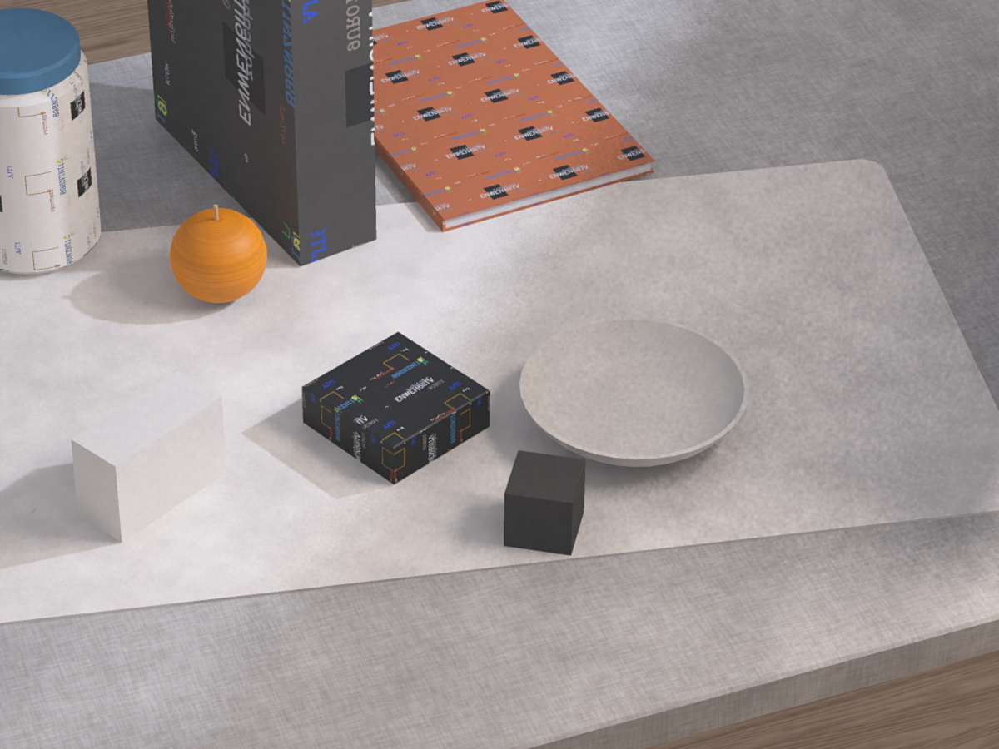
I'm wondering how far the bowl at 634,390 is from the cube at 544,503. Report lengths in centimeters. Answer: 16 cm
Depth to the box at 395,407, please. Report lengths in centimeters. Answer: 191 cm
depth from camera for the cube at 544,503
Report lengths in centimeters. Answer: 183 cm
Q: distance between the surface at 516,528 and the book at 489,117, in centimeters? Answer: 42 cm
